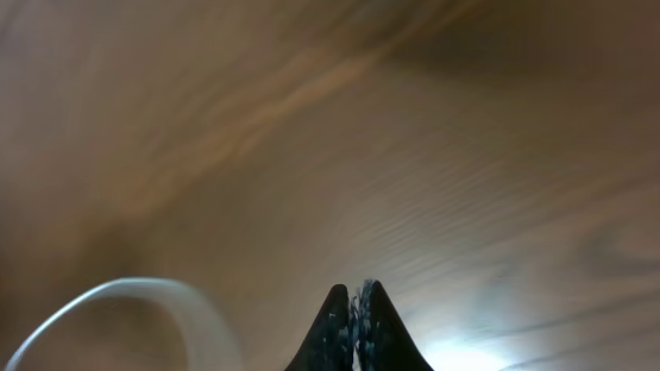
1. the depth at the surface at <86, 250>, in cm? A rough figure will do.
Along the camera's viewing axis, the surface at <86, 250> is 39 centimetres out.
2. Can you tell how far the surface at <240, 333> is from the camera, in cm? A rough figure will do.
The z-distance from the camera to the surface at <240, 333> is 34 centimetres.
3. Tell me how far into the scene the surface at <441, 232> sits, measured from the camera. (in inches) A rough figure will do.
From where the picture was taken, the surface at <441, 232> is about 11 inches away.
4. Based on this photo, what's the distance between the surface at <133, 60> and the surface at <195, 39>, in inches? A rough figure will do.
The surface at <195, 39> lies at a distance from the surface at <133, 60> of about 3 inches.
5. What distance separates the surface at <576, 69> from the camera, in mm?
The estimated depth of the surface at <576, 69> from the camera is 250 millimetres.
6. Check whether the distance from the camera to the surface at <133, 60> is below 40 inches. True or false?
True
